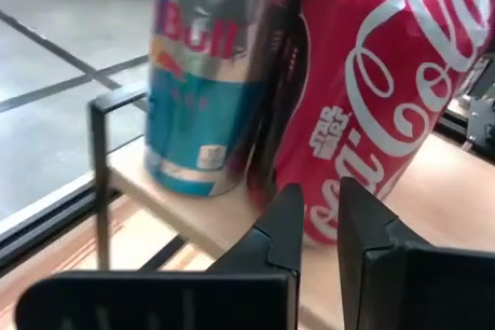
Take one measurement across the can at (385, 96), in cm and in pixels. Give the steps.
Real size ≈ 5.8 cm
Edge pixels: (284, 64), (440, 114)
Size in the image = √((440 − 284)² + (114 − 64)²) = 164 px
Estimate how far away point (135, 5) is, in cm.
288.4
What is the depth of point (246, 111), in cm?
14.6
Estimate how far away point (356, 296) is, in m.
0.08
